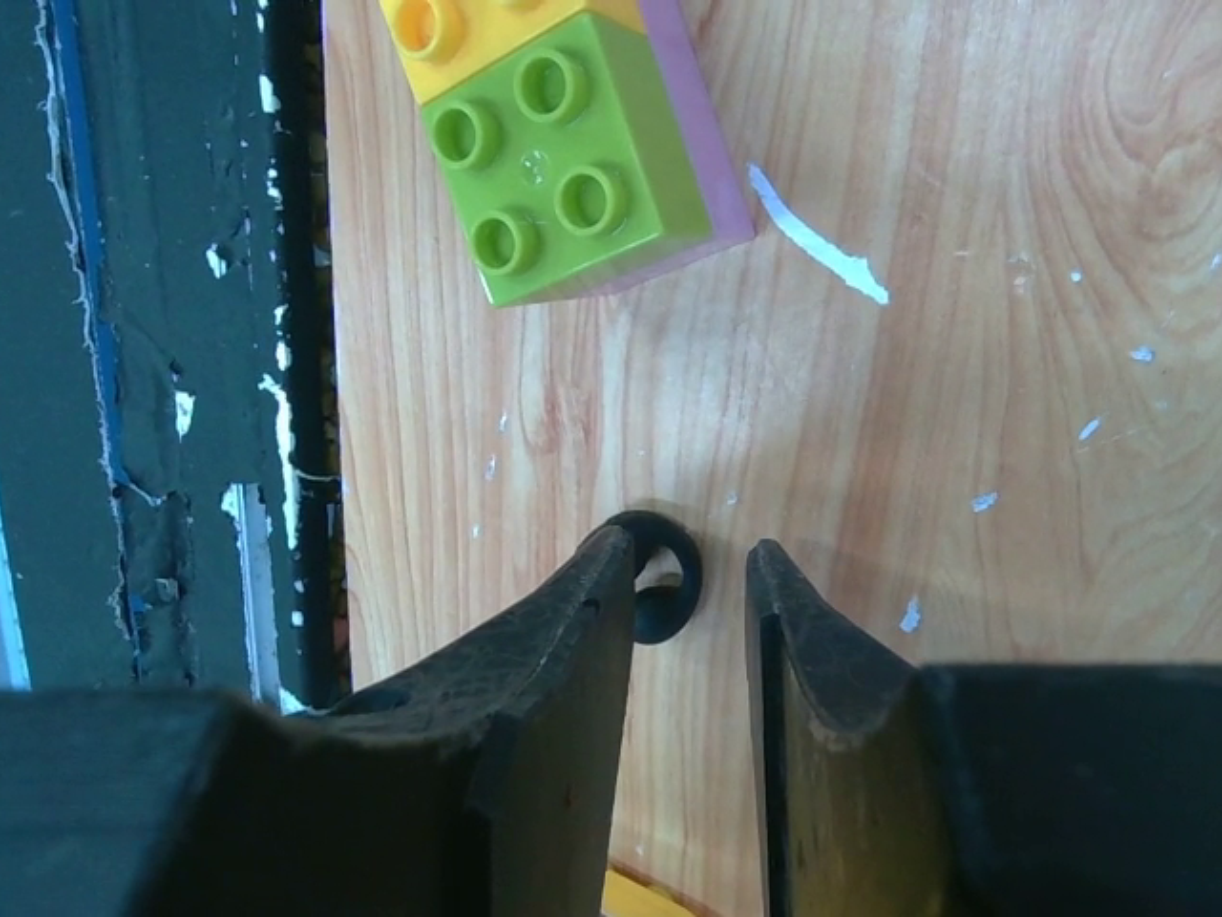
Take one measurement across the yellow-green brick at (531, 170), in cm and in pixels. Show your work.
Actual size ≈ 3.5 cm
Endpoints: (453, 198), (675, 120)
Size in pixels = sqrt((675 - 453)^2 + (198 - 120)^2) = 235 px
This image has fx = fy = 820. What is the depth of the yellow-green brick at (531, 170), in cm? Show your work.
Distance from the camera = focal length * actual size / size in pixels = 820 * 3.5 / 235 = 12.2 cm
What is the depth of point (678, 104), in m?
0.130
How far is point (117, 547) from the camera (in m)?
0.231
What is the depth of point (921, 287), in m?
0.138
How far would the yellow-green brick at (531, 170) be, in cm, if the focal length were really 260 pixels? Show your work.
Distance from the camera = focal length * actual size / size in pixels = 260 * 3.5 / 235 = 3.9 cm
